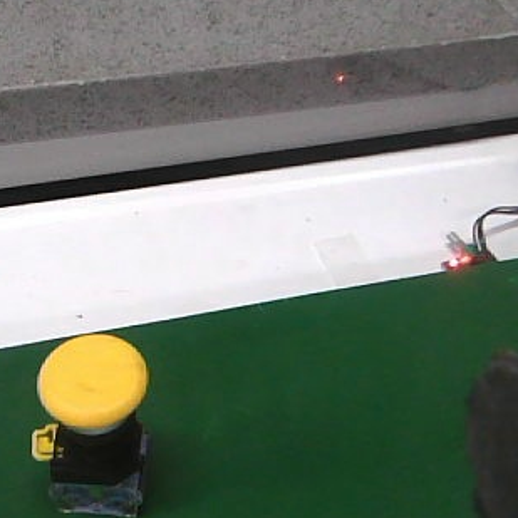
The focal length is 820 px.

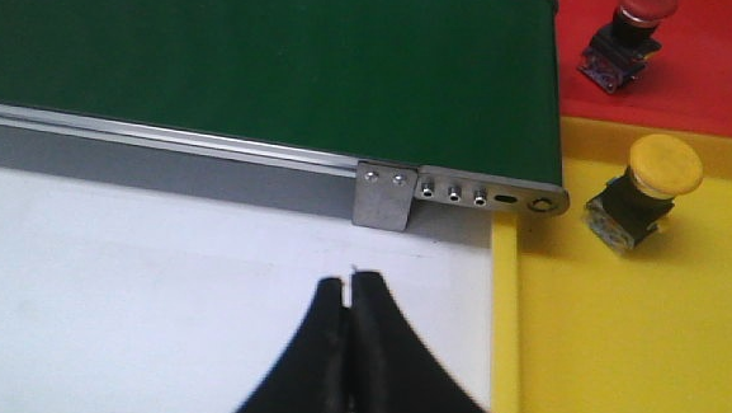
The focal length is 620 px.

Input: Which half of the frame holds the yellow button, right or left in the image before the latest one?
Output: left
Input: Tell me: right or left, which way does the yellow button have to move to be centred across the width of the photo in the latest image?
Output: left
